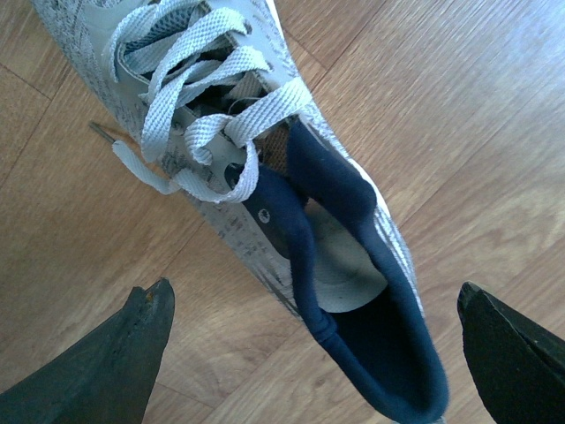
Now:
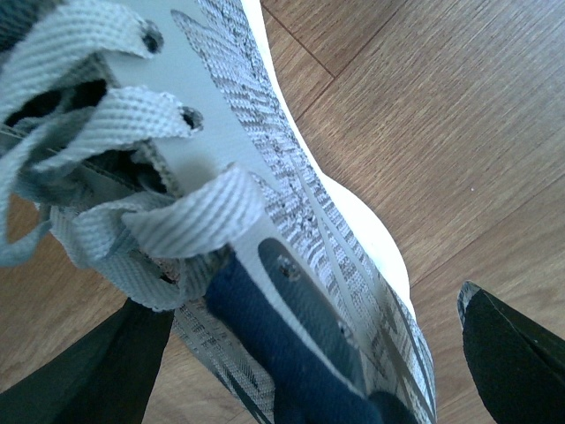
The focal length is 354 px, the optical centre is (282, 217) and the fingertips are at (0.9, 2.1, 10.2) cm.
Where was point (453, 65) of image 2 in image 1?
[407, 59]
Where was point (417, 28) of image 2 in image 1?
[381, 35]
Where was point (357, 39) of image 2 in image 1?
[342, 43]
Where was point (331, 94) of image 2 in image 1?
[326, 82]
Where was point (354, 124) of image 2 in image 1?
[343, 103]
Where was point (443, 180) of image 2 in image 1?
[409, 143]
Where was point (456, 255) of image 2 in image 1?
[425, 204]
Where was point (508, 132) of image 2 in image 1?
[450, 105]
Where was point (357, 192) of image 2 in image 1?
[349, 153]
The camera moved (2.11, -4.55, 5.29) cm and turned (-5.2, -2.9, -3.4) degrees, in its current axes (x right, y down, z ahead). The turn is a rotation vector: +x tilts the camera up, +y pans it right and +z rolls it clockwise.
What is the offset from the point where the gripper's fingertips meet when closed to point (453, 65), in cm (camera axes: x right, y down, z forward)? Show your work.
In image 1: (407, 59)
Lens distortion: small
Without the rotation = (407, 59) rotated by (5.2, 2.9, 3.4) degrees = (445, 24)
Disparity in y = 24 − 65 = -41 px
Pixels from centre = 24 − 217 = -193 px
Depth = (focal length × move down − pixels from centre × move ahead) / disparity = (354 × (-4.55) − (-193) × 5.29) / (-41) = (-1610.7 − (-1020.97)) / (-41) = -589.73 / (-41) = 14.4 cm
Right of the camera = (x − centre x) × depth / focal length = (453 − 282) × 14.4 / 354 = 7.0 cm
Down from the camera = (y − centre y) × depth / focal length = (65 − 217) × 14.4 / 354 = -6.2 cm
Offset = (right, down, depth) − fingertips = (7.0, -6.2, 14.4) − (0.9, 2.1, 10.2) = (6.1, -8.3, 4.2) cm
Would closing now pinch that exact spot? no
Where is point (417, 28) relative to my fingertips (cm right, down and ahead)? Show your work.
In image 1: (381, 35)
Lens distortion: small
Without the rotation = (381, 35) rotated by (5.2, 2.9, 3.4) degrees = (419, -4)
Disparity in y = -4 − 28 = -32 px
Pixels from centre = -4 − 217 = -221 px
Depth = (focal length × move down − pixels from centre × move ahead) / disparity = (354 × (-4.55) − (-221) × 5.29) / (-32) = (-1610.7 − (-1169.09)) / (-32) = -441.61 / (-32) = 13.8 cm
Right of the camera = (x − centre x) × depth / focal length = (417 − 282) × 13.8 / 354 = 5.3 cm
Down from the camera = (y − centre y) × depth / focal length = (28 − 217) × 13.8 / 354 = -7.4 cm
Offset = (right, down, depth) − fingertips = (5.3, -7.4, 13.8) − (0.9, 2.1, 10.2) = (4.4, -9.5, 3.6) cm
Would closing now pinch that exact spot? no
